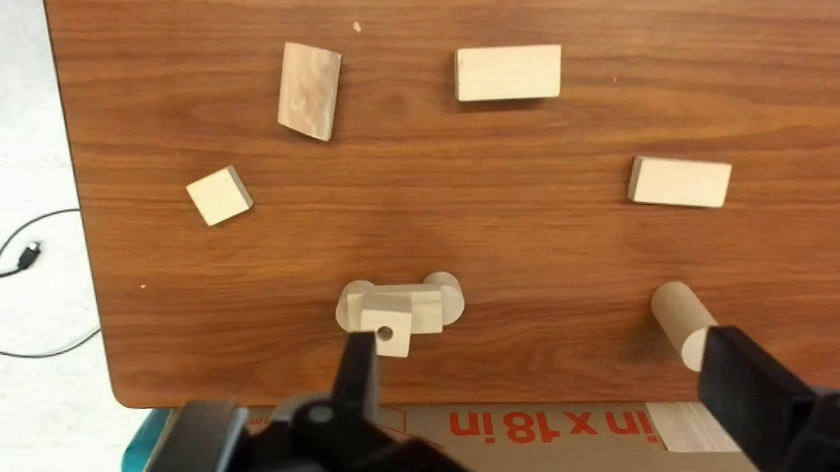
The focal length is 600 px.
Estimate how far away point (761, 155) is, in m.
0.405
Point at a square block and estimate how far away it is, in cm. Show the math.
Location: (220, 196)
Endpoints: (197, 207), (243, 185)
Apparent size = sqrt((243 - 197)^2 + (207 - 185)^2) = 51 px
Actual size ≈ 3.4 cm
Distance from the camera = focal length * actual size / apparent size = 600 * 3.4 / 51 = 40.0 cm
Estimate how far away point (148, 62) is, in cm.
37.5
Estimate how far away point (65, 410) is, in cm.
128.0
